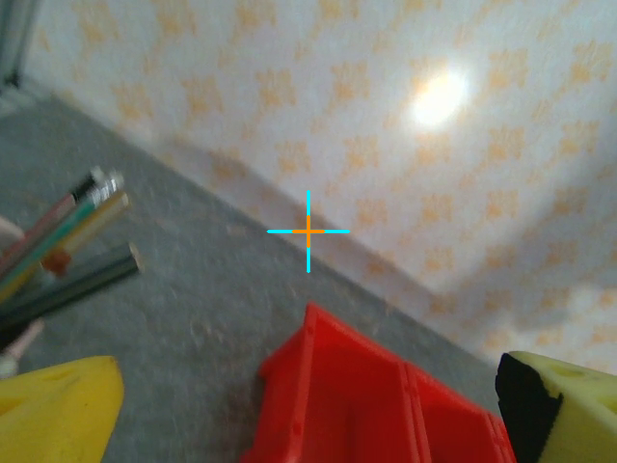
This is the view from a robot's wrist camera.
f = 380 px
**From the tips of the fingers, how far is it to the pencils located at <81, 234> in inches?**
5.4

